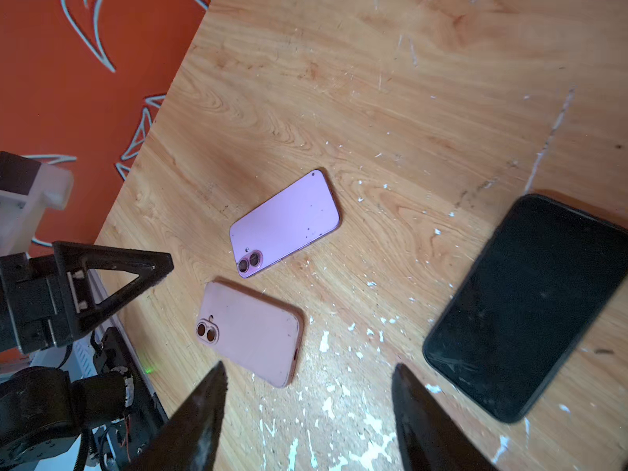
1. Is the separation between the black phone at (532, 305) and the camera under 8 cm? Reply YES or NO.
NO
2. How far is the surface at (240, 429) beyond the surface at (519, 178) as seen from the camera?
It's 8.9 cm deeper.
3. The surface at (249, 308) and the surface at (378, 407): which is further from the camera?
Farther: the surface at (249, 308)
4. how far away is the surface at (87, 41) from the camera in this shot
Looks like 40.3 cm.
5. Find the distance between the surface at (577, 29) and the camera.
The camera is 21.2 cm from the surface at (577, 29).
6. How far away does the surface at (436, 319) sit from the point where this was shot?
23.0 cm, roughly.
